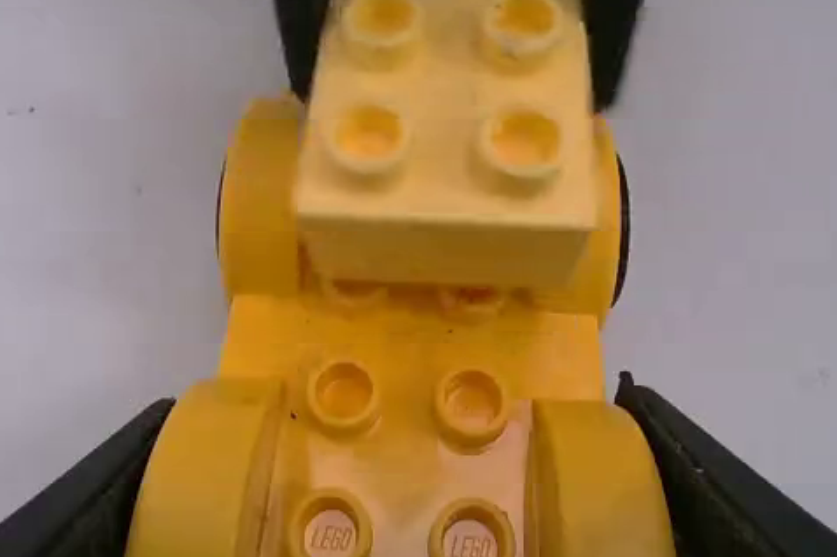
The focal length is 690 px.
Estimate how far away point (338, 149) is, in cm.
7.4
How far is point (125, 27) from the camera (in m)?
0.16
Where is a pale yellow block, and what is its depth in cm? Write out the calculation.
Pixel: (445, 176)
Opposite edges: (305, 124), (593, 129)
Span in the image = sqrt((593 - 305)^2 + (129 - 124)^2) = 288 px
Physical span ≈ 3.2 cm
Distance = focal length * physical span / span in the image = 690 * 3.2 / 288 = 7.7 cm
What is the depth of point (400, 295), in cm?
9.5
